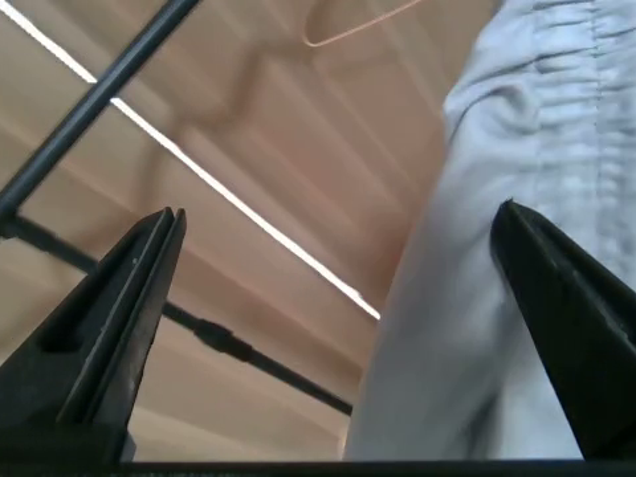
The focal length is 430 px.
1. What is the distance between the camera and the spot at pixel x=240, y=398?
94.5 cm
2. I need to know: is the spot at pixel x=395, y=215 over 200 cm from the camera?
no
3. Is the spot at pixel x=252, y=339 more than 58 cm from where the picture was taken?
yes
4. If I'm looking through this camera, how far away is the spot at pixel x=372, y=251?
97.0 cm
5. From the camera's point of view, is the spot at pixel x=20, y=304 or the spot at pixel x=5, y=232 farther away?
the spot at pixel x=20, y=304
